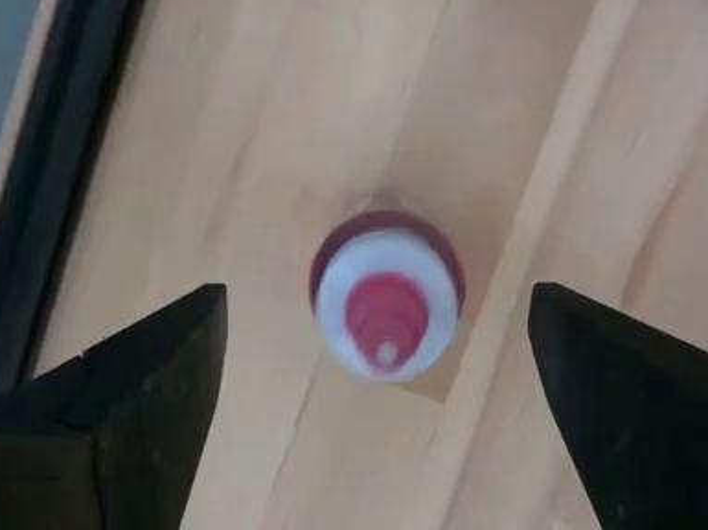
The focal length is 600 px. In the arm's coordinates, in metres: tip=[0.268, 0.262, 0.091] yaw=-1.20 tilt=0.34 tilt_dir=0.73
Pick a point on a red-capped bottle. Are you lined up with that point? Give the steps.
Red-capped bottle: pixel (385, 297)
Spot straight below the gripper: (385, 309)
Gap right in the image ~ -0.001 m
Gap up in the image ~ 0.001 m
Image right, in the arm's axes = (cos(yaw), sin(yaw)) = (cos(-1.20), sin(-1.20)) = (0.362, -0.932)
Image up, in the arm's axes = (-sin(yaw), cos(yaw)) = (0.932, 0.362)
Move = gap right * image right + gap up * image up = -0.001 * (0.362, -0.932) + 0.001 * (0.932, 0.362) = (0.001, 0.001) m
New position = tip + move = (0.268, 0.262) + (0.001, 0.001) = (0.269, 0.263) m
Length of the move = sqrt(0.001**2 + 0.001**2) = 0.001 m
Lined up (within 0.02 m)? 0.001 < 0.02, so yes
